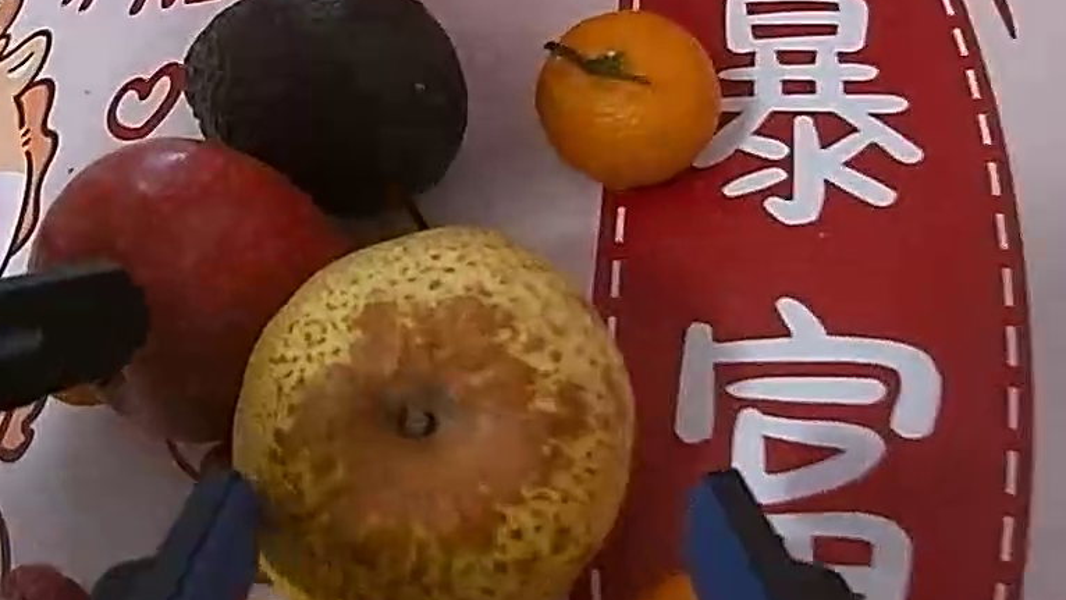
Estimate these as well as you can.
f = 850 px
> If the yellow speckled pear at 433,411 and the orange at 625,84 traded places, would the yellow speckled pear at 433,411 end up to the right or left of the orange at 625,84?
right
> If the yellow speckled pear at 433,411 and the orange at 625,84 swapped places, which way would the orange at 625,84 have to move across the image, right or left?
left
